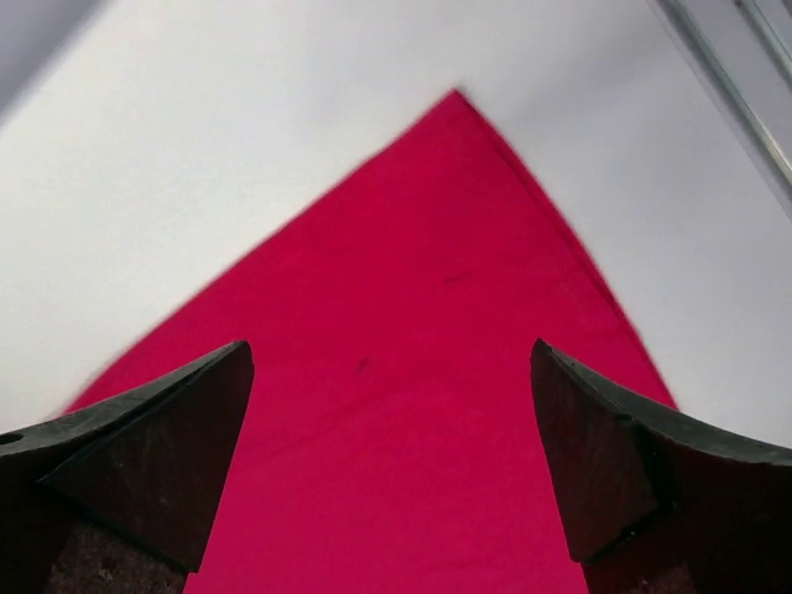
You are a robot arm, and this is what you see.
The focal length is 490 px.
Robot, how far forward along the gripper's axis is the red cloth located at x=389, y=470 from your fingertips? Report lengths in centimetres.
In the pointing direction, the distance still to close between the jaws and the red cloth is 3.2 centimetres.
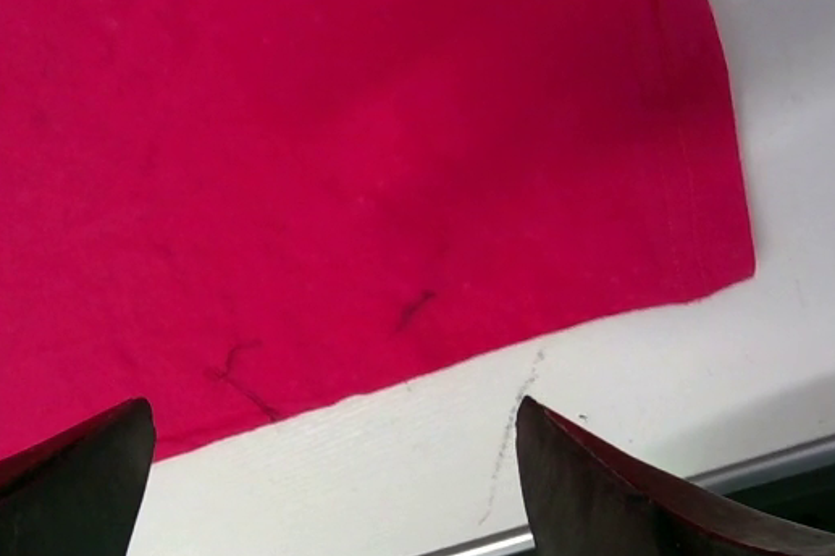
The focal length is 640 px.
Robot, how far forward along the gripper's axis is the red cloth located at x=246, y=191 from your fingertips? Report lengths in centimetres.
In the pointing direction, the distance still to close between the jaws and the red cloth is 10.3 centimetres.
